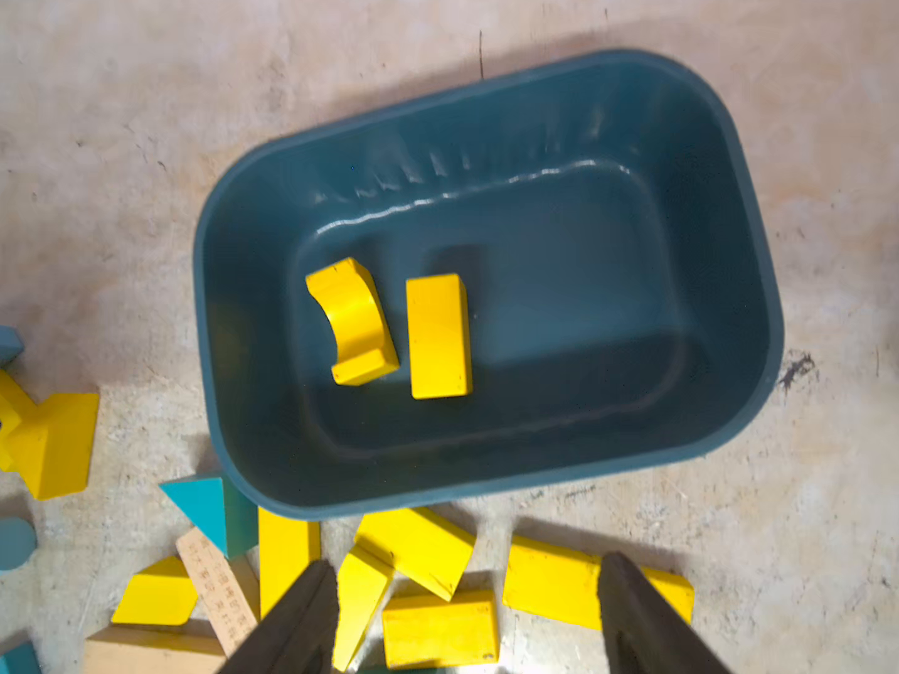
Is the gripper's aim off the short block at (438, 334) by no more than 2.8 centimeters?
yes
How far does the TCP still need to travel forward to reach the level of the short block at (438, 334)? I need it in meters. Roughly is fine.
0.13 meters
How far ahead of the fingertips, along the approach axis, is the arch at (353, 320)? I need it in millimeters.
153 millimeters
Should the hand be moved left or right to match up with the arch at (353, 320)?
left
